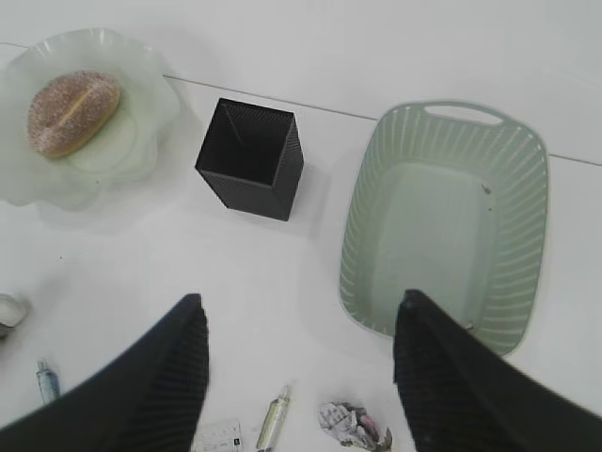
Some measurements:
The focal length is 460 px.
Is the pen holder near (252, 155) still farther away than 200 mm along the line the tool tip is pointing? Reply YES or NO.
YES.
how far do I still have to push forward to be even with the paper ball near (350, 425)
19.9 cm.
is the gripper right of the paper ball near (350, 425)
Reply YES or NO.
NO.
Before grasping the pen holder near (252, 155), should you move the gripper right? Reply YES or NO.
NO.
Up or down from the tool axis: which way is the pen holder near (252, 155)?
Down.
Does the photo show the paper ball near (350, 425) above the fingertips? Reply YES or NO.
NO.
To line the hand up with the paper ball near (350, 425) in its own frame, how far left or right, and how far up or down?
5.0 cm right / 27.8 cm down.
